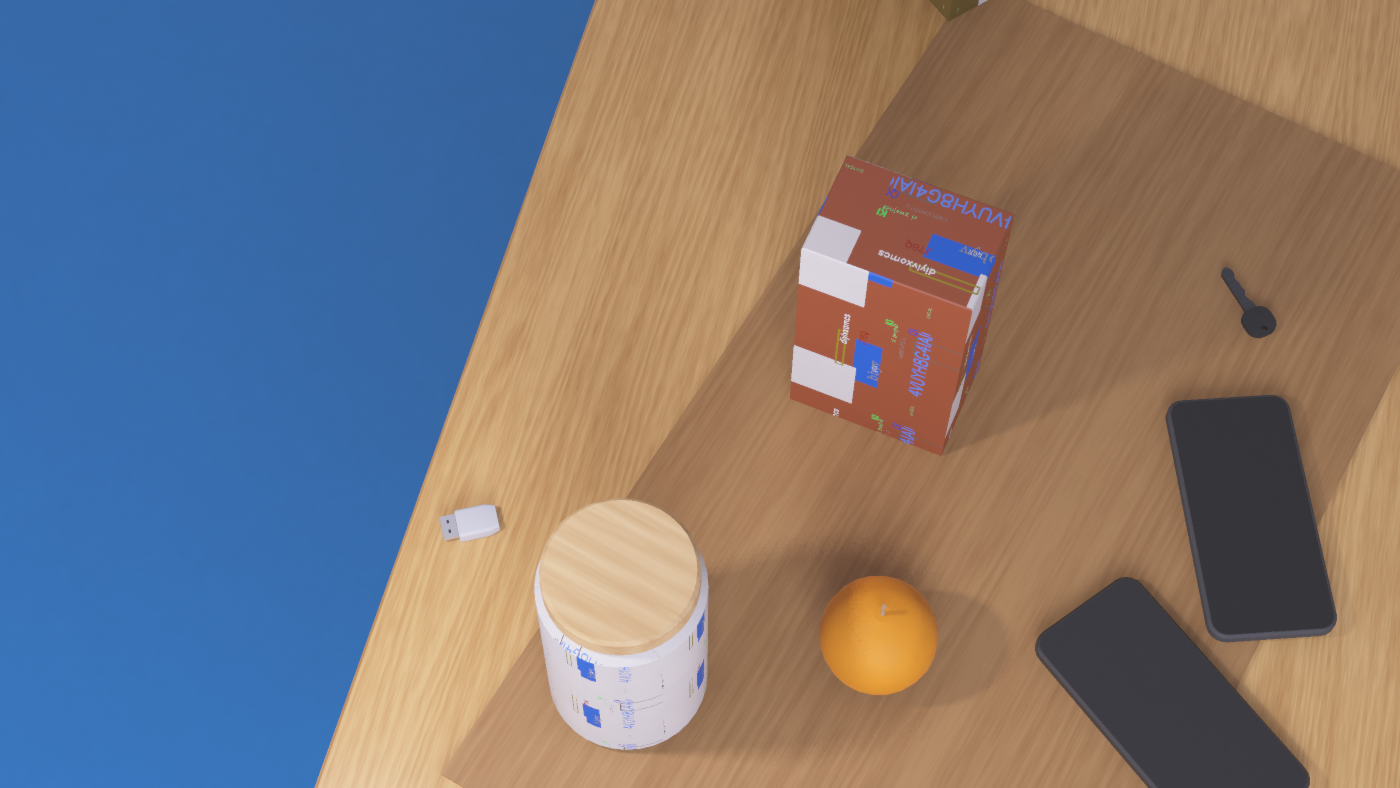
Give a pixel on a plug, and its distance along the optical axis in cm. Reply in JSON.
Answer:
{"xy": [470, 523], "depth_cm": 124.5}

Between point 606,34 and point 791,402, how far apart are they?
0.294 m

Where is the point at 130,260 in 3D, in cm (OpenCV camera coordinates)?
(-57.8, -13.5, 223.0)

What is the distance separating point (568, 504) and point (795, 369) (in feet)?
0.497

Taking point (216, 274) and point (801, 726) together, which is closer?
point (801, 726)

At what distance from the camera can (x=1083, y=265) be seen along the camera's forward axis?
1.336m

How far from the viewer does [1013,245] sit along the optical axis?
52.86 inches

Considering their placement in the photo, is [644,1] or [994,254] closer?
[994,254]

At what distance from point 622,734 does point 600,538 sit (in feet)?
0.432

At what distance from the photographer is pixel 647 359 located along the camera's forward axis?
4.287 ft

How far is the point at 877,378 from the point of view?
1.228 meters

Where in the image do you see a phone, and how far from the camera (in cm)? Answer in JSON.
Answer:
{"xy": [1250, 519], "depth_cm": 124.6}

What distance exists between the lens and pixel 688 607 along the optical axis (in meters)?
1.071

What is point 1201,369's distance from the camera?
130.2 cm

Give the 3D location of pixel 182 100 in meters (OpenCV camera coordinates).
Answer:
(-0.547, -0.310, 2.324)

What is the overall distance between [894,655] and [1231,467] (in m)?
0.246

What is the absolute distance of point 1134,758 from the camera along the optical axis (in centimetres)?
117.9

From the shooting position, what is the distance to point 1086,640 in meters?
1.211

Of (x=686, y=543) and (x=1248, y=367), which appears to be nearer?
(x=686, y=543)
